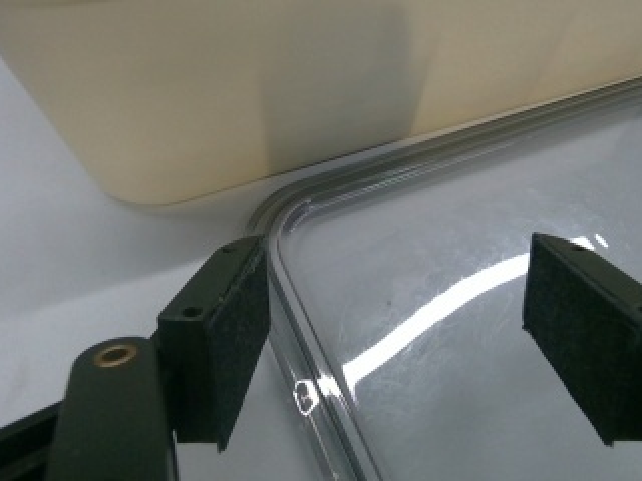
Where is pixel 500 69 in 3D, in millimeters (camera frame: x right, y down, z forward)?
(66, -63, 155)

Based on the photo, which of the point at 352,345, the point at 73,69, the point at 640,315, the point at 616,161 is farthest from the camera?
the point at 616,161

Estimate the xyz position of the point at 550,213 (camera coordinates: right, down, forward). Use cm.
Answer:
(8.5, -1.0, 15.5)

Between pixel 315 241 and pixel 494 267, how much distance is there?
61 mm

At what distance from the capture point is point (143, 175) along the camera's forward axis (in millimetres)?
138

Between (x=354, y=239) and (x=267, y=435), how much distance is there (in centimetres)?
6.6

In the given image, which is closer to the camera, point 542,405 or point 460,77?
point 542,405

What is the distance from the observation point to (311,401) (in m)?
0.118

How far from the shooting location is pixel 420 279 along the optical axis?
13.9cm

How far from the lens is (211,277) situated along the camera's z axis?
0.263 feet

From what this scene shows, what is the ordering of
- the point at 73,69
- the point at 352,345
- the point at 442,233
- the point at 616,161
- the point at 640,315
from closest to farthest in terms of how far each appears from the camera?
the point at 640,315, the point at 73,69, the point at 352,345, the point at 442,233, the point at 616,161

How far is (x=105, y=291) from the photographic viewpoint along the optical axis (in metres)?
0.138

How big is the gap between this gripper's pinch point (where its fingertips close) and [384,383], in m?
0.034

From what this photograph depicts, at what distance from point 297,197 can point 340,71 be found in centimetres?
4.6

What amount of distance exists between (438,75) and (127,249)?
11.9 cm

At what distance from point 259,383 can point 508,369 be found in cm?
7.1

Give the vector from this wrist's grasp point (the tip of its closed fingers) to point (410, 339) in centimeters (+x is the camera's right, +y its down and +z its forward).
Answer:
(0.9, 2.2, 1.6)

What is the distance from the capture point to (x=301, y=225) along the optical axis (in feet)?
0.496

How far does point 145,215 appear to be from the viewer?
0.502ft

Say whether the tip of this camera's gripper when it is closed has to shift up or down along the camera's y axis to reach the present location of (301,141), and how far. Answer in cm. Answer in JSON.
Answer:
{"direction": "up", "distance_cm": 4.1}

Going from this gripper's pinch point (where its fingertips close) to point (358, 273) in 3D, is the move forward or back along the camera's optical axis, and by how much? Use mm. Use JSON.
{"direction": "forward", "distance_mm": 28}

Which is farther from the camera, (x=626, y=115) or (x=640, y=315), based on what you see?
(x=626, y=115)

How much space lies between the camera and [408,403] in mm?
118

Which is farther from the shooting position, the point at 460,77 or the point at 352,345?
the point at 460,77

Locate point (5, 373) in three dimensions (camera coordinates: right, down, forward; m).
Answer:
(-0.085, 0.036, 0.124)

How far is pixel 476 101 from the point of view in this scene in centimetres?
16.6

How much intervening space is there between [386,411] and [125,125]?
0.341 feet
